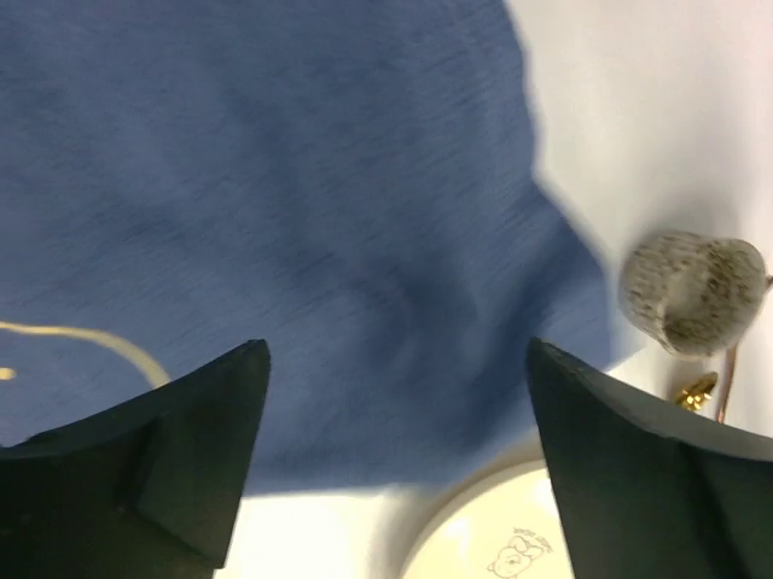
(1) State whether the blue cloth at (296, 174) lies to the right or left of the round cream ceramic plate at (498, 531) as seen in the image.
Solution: Left.
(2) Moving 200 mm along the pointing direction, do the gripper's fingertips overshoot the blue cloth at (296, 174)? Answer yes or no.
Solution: Yes.
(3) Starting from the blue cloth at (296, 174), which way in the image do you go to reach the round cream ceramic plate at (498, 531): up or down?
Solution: Down.
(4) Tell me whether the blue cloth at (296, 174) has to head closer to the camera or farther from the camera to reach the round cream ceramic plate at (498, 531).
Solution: Farther.
